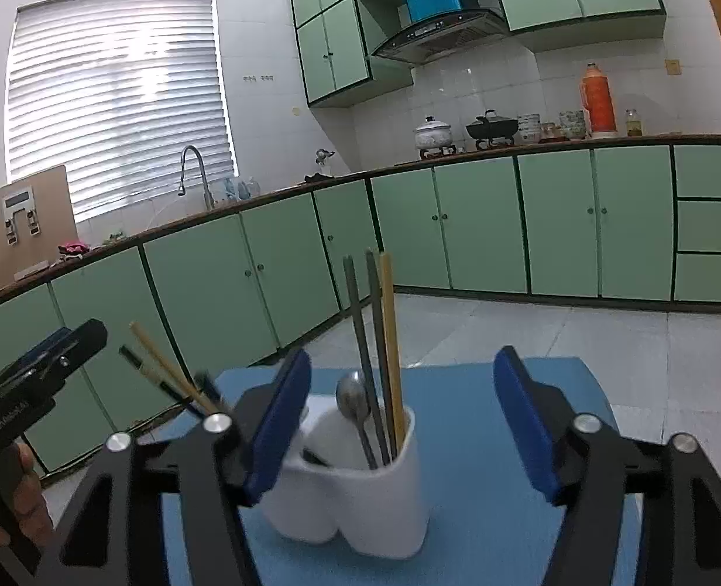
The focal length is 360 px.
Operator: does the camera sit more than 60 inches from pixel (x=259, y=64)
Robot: yes
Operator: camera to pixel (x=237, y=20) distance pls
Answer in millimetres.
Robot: Around 1815 millimetres.
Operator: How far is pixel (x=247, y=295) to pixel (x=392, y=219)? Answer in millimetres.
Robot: I'd say 972 millimetres.
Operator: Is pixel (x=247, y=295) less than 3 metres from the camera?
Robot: yes
